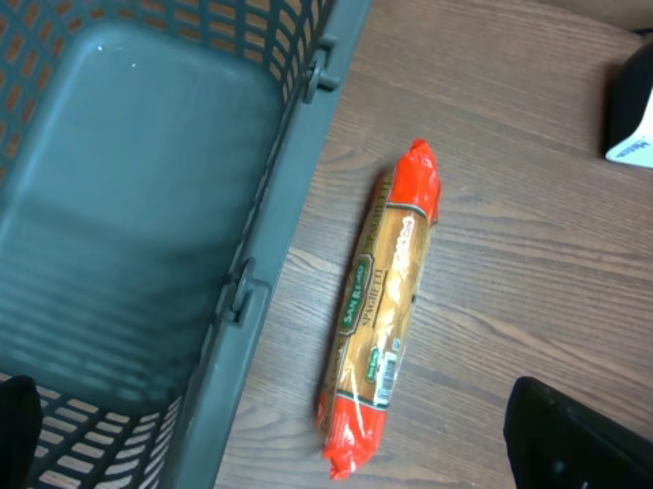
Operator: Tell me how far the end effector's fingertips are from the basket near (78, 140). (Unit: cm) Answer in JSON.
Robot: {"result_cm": 41.6}
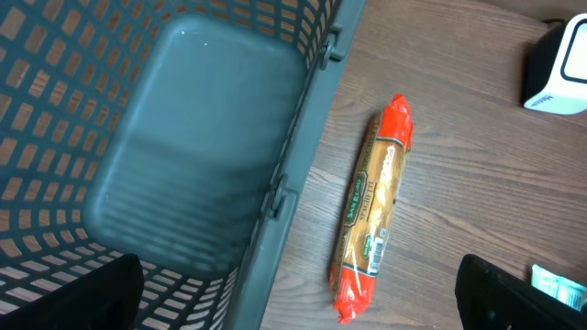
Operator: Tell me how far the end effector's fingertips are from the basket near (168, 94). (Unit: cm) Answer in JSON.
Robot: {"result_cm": 41.6}
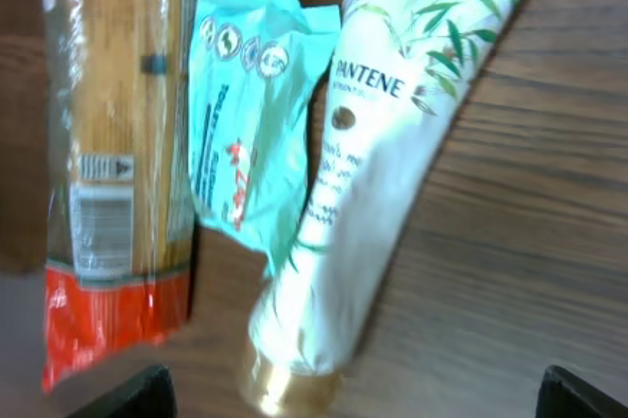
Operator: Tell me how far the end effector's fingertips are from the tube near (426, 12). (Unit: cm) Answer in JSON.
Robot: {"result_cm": 12.1}
